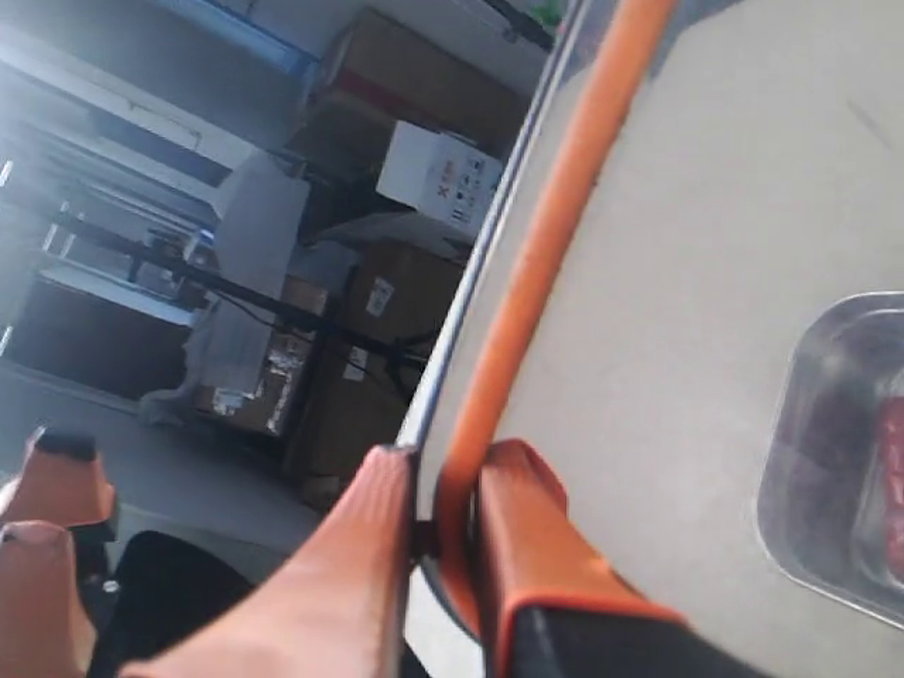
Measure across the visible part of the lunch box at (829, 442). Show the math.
Physical size ≈ 14.0 cm
Edge pixels: (829, 308), (829, 596)
Size in the image = 596 − 308 = 288 px
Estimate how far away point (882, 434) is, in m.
0.368
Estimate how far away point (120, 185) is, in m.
3.962
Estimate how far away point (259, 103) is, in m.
2.710
